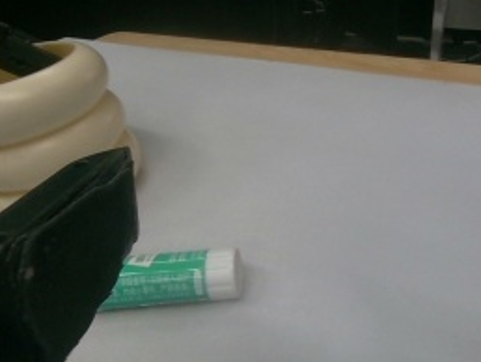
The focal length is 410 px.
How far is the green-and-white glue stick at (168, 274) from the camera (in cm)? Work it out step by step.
Physical span: about 2.4 cm
Edges: (167, 252), (171, 302)
Apparent span = sqrt((171 - 167)^2 + (302 - 252)^2) = 50 px
Depth = focal length * physical span / apparent span = 410 * 2.4 / 50 = 19.7 cm
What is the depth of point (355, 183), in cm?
27.7
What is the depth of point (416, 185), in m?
0.27
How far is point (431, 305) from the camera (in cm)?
19.5
